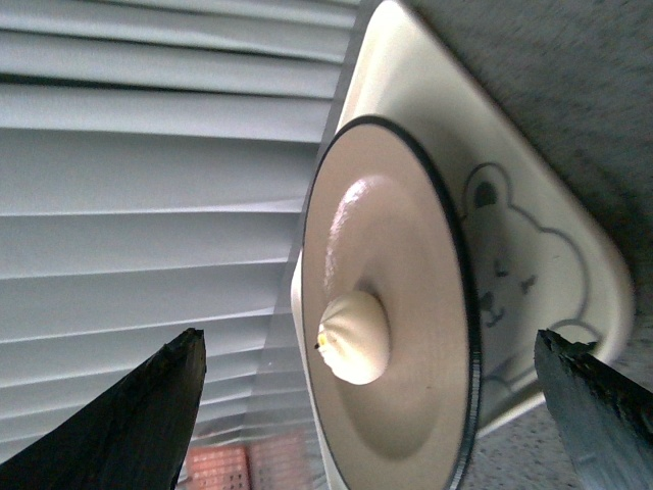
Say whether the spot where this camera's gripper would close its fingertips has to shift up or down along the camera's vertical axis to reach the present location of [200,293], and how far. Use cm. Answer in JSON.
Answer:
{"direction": "down", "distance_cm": 4.9}

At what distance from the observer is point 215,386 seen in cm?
95.8

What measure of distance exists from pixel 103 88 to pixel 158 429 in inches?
15.15

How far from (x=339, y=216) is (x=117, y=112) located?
0.24 metres

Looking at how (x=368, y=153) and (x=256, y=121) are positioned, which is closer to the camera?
(x=368, y=153)

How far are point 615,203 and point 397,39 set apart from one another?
18.1cm

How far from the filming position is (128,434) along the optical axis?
68mm

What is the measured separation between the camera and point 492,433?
8.04 inches

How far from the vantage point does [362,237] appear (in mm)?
274

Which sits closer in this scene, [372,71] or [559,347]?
[559,347]

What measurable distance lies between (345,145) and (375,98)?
8.0 cm

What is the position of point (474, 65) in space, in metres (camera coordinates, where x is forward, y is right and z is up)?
(0.204, 0.075, 0.093)

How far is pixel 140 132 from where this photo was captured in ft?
1.33

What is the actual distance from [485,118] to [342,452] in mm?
223

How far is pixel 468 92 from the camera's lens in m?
0.20

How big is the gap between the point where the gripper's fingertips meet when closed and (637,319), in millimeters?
103

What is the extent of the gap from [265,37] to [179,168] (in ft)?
0.59

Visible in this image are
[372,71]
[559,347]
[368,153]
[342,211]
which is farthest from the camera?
[372,71]

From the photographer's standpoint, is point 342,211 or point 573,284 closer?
point 573,284

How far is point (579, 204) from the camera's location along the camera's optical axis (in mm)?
152

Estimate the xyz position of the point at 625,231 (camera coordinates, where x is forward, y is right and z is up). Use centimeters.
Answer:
(13.7, 10.2, 0.6)

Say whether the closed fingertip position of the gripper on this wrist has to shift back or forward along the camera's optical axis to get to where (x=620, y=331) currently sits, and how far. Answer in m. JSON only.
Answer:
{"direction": "forward", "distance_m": 0.037}

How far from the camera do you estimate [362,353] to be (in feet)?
0.79

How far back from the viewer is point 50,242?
49.0 centimetres

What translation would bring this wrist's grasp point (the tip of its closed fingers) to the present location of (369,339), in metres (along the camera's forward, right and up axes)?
(0.141, 0.018, -0.031)

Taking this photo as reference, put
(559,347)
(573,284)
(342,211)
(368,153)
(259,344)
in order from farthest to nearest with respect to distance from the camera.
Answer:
(259,344) > (342,211) > (368,153) > (573,284) > (559,347)

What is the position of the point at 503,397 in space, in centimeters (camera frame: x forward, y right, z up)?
(19.4, 8.5, -7.1)
